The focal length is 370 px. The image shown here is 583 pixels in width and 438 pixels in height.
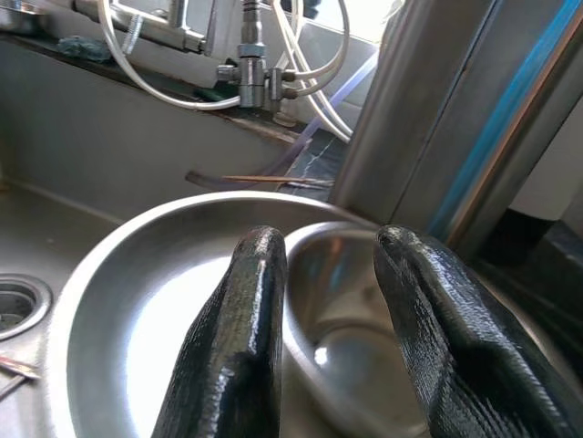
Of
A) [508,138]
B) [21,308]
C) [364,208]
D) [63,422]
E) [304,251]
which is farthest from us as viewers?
[21,308]

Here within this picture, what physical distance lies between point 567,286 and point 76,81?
0.612m

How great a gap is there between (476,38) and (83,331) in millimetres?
227

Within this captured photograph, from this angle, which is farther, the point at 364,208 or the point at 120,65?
the point at 120,65

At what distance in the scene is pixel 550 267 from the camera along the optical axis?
33.1 centimetres

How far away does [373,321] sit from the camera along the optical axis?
188mm

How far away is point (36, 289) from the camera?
0.445m

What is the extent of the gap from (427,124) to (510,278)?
0.161 metres

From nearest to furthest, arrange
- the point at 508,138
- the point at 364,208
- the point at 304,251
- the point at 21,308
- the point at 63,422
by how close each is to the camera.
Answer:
the point at 63,422 → the point at 304,251 → the point at 508,138 → the point at 364,208 → the point at 21,308

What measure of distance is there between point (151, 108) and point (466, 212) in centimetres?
41.9

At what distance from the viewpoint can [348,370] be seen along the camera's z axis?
0.171 metres

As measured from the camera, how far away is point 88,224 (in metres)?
0.561

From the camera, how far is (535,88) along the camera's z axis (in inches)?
7.63

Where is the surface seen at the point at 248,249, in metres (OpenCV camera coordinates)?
(-0.010, 0.008, 0.082)

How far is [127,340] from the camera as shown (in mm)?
137

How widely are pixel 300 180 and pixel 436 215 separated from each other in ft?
0.446

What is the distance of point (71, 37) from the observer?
49.1 cm

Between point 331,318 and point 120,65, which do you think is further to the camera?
point 120,65

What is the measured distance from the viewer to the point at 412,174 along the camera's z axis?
232mm

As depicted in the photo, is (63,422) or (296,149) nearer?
(63,422)

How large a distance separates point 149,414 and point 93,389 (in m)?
0.022

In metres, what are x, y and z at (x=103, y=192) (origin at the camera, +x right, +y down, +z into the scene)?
(-0.293, -0.028, 0.566)

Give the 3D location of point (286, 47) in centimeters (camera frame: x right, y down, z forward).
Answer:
(-0.6, -18.0, 40.4)
